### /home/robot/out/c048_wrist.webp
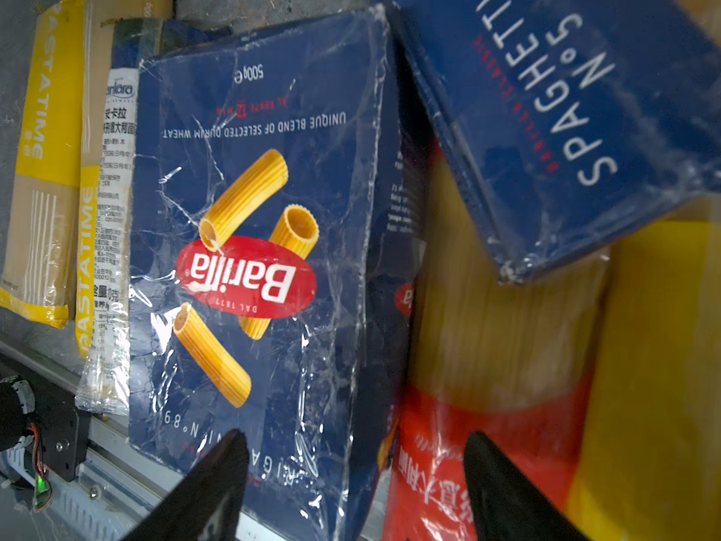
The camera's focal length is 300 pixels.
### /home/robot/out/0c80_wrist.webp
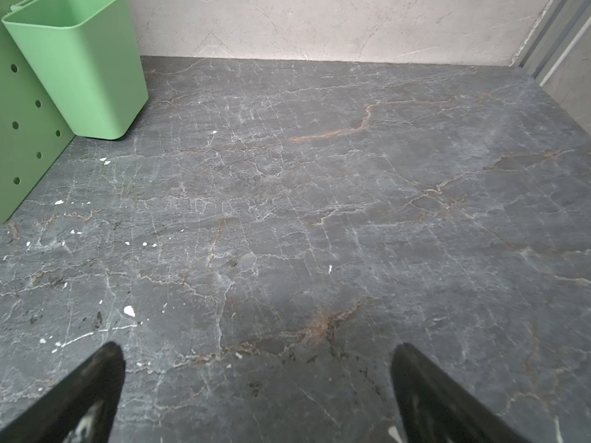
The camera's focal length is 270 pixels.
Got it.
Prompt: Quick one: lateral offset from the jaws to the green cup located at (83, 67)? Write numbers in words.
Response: Left fourteen centimetres

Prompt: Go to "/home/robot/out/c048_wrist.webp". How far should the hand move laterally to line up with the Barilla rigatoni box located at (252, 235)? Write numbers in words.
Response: Left five centimetres

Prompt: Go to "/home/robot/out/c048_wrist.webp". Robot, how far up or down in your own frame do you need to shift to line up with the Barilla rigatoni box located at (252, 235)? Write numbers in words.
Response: Up four centimetres

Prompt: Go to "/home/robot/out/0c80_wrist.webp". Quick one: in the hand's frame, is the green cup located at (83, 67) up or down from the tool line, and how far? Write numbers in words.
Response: Up eight centimetres

